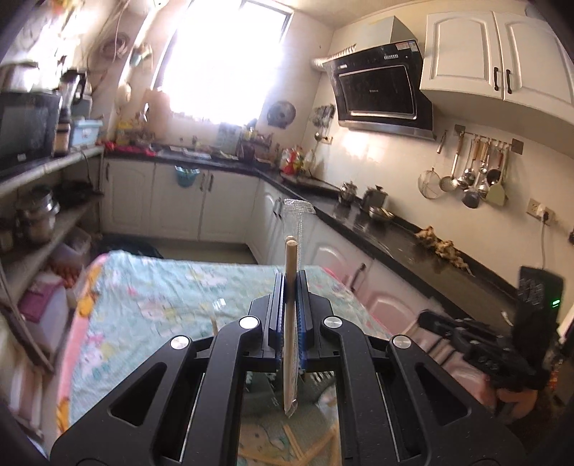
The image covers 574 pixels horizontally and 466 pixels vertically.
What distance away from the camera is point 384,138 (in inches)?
52.94

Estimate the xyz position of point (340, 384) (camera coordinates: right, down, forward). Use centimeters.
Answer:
(1.7, 5.1, 5.7)

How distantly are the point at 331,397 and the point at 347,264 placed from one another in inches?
22.68

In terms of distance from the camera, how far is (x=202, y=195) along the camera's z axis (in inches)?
61.69

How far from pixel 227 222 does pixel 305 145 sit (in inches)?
45.37

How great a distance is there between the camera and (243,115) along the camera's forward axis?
6.502ft

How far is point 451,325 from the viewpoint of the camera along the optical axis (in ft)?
0.506

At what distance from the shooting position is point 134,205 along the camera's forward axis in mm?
1359

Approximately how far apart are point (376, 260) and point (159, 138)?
197.8 centimetres

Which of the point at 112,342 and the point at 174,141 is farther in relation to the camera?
the point at 174,141

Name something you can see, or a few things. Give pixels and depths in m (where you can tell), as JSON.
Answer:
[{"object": "pale wooden chopstick", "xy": [291, 258], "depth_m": 0.112}, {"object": "black counter", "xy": [413, 247]}, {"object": "clear plastic sleeve", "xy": [296, 215]}]

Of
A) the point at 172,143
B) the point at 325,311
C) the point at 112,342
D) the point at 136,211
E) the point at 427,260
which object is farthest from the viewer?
the point at 172,143

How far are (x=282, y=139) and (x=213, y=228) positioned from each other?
116.4cm

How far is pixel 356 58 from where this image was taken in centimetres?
107.8

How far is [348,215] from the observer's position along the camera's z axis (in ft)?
3.437

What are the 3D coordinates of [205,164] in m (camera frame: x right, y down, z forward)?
(-0.590, -0.464, 1.480)

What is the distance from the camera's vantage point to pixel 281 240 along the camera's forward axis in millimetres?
1364

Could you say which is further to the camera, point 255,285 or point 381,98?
point 381,98
